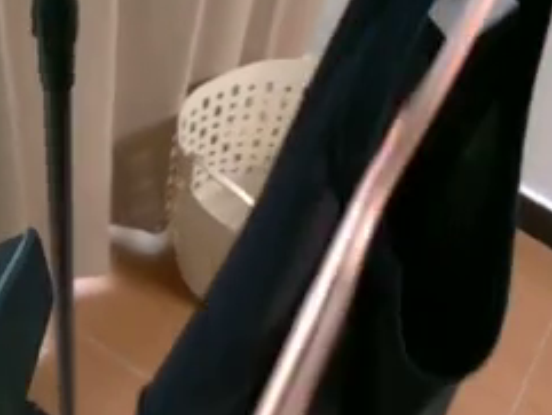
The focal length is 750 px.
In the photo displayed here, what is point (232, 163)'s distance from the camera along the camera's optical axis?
55.10 inches

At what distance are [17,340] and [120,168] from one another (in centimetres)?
107.1

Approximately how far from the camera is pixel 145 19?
99.4 centimetres

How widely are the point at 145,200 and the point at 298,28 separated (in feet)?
1.434

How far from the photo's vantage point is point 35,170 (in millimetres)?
946

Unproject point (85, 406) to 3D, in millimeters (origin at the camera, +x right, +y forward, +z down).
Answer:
(-314, 1202, 330)

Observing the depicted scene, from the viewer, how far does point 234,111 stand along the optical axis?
1346mm

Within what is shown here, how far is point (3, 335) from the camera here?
138 mm

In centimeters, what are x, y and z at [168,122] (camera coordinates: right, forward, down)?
(-17.0, 119.7, -13.1)

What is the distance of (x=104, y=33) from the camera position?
0.910 meters

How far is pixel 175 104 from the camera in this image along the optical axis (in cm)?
117.8

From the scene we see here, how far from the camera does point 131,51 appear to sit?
40.14 inches

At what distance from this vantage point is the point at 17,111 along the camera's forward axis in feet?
2.792

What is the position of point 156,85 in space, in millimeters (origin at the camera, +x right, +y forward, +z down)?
(-175, 1118, -176)
